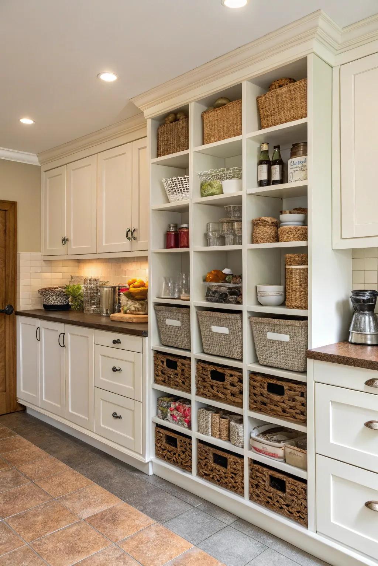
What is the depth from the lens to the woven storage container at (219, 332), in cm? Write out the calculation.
Opposite edges: (219, 311), (219, 356)
True size across the line of sight ≈ 25.0 cm
Size in pixels = 356 − 311 = 45 px
Focal length ≈ 440 px
Depth = focal length × true size ÷ size in pixels = 440 × 25.0 ÷ 45 = 244.4 cm
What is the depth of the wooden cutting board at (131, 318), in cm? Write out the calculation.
Opposite edges: (109, 316), (148, 319)
True size across the line of sight ≈ 28.3 cm
Size in pixels = √((148 − 109)² + (319 − 316)²) = 39 px
Depth = focal length × true size ÷ size in pixels = 440 × 28.3 ÷ 39 = 319.3 cm
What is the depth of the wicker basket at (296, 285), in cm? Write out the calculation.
Opposite edges: (296, 265), (296, 309)
True size across the line of sight ≈ 21.1 cm
Size in pixels = 309 − 265 = 44 px
Depth = focal length × true size ÷ size in pixels = 440 × 21.1 ÷ 44 = 211.0 cm
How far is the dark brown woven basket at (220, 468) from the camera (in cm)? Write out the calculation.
Opposite edges: (198, 441), (243, 496)
True size across the line of sight ≈ 40.2 cm
Size in pixels = √((243 − 198)² + (496 − 441)²) = 71 px
Depth = focal length × true size ÷ size in pixels = 440 × 40.2 ÷ 71 = 249.1 cm
